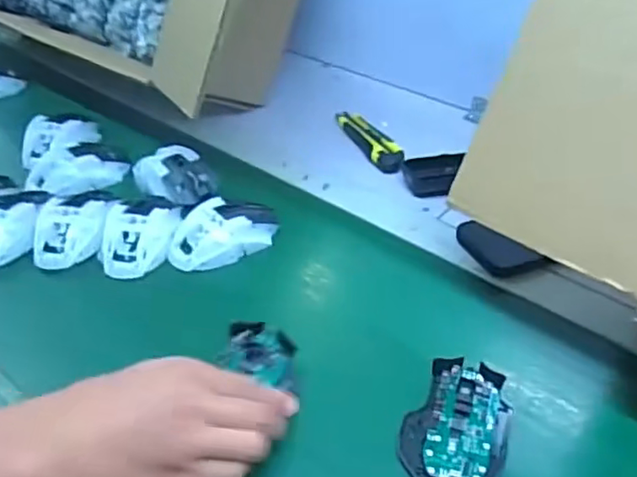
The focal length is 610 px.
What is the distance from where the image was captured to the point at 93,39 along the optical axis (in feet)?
2.93

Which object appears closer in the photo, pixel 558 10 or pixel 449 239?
pixel 558 10

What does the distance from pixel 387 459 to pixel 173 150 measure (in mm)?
423

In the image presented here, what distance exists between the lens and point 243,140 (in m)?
0.76

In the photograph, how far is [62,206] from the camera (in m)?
0.61

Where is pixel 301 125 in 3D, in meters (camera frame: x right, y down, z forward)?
(-0.022, -0.147, 0.797)

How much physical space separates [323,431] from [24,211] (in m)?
0.36

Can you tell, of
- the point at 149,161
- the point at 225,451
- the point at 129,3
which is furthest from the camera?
the point at 129,3

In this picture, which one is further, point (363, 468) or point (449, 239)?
point (449, 239)

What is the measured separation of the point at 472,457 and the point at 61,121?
606 mm

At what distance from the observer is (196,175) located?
26.61 inches

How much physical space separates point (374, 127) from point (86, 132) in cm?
36.2

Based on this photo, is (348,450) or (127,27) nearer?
(348,450)

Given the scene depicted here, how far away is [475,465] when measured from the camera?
1.366 ft

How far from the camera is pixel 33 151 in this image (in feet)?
2.39

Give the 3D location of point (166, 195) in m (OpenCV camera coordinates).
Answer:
(-0.163, -0.046, 0.662)

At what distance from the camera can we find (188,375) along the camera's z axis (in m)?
0.41

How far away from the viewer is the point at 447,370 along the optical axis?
470mm

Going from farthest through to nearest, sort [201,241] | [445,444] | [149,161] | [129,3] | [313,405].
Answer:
1. [129,3]
2. [149,161]
3. [201,241]
4. [313,405]
5. [445,444]

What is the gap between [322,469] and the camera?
0.43 metres

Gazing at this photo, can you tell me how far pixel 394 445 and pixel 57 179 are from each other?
0.47 meters

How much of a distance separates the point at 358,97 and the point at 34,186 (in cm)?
43.3

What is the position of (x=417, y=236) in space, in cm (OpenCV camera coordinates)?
(10.2, -0.2, 62.1)
